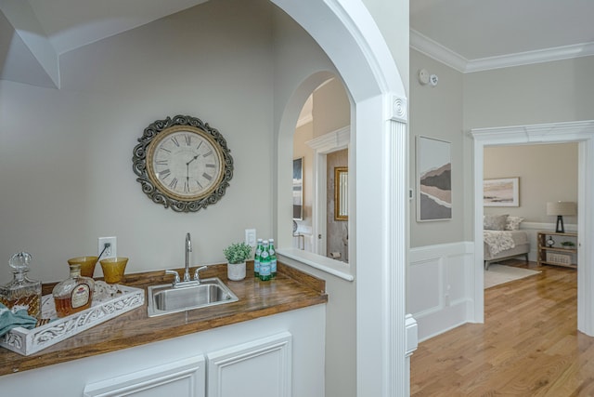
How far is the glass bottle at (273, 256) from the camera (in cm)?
185.6
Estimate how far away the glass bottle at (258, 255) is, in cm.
186.0
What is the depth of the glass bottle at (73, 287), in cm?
116.6
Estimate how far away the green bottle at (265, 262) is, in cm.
181.9
